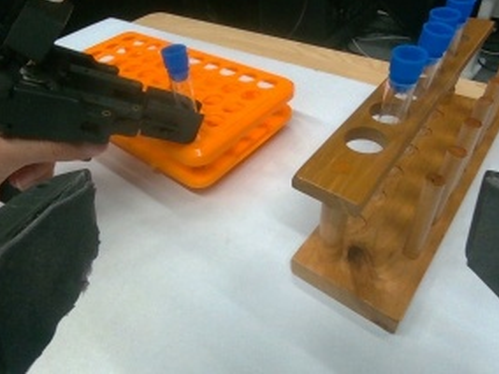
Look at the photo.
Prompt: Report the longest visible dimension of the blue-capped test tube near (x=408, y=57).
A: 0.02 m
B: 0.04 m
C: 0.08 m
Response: B

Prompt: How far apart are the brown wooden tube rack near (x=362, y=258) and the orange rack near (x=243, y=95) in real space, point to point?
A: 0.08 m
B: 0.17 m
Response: B

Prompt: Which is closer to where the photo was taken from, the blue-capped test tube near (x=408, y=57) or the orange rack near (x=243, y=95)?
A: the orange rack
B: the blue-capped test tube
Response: B

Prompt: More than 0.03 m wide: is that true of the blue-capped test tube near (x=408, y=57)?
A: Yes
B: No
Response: B

